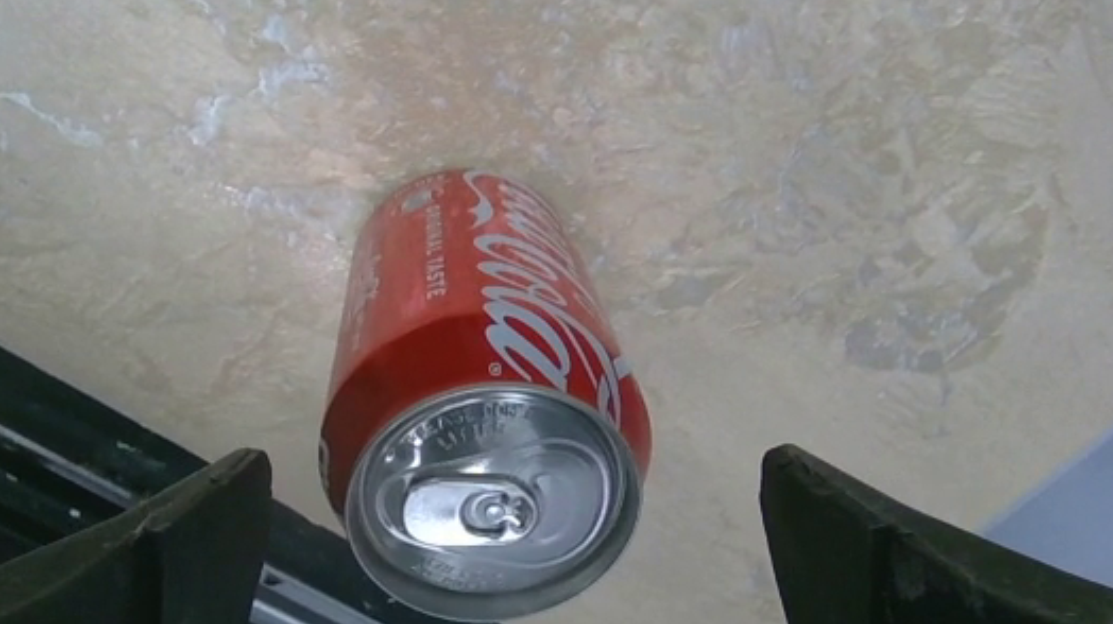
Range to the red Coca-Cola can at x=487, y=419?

14.0 cm

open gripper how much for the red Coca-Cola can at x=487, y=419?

5.9 cm

